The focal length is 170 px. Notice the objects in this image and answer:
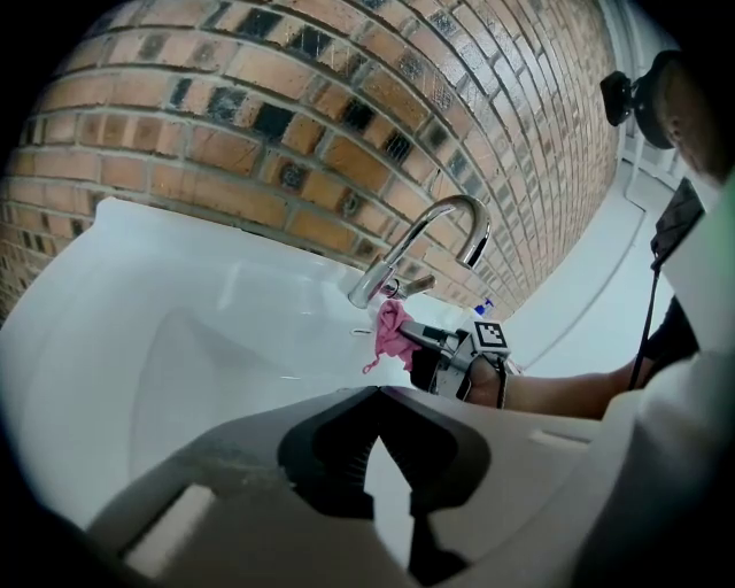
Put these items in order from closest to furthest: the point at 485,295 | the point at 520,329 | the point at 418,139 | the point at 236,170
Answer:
the point at 236,170 → the point at 418,139 → the point at 485,295 → the point at 520,329

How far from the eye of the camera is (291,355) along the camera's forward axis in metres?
0.24

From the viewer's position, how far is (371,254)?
0.36 m

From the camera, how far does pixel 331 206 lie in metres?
0.26

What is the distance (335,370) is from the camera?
0.924ft

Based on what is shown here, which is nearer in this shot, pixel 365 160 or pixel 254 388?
pixel 254 388

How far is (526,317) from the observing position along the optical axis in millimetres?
994

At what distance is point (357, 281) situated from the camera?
0.37m

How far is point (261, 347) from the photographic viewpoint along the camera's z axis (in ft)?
0.72

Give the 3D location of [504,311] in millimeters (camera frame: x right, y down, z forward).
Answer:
(893, 102, 993)

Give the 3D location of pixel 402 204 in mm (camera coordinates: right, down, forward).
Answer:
(59, -174, 304)

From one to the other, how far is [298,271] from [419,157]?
29.3 centimetres

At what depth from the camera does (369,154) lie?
0.729 ft

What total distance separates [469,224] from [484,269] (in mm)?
235

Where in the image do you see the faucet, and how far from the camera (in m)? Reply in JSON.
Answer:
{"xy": [396, 253], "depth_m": 0.289}

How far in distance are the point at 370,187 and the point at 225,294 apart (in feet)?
0.92

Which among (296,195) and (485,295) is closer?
(296,195)

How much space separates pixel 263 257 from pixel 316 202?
12.6cm
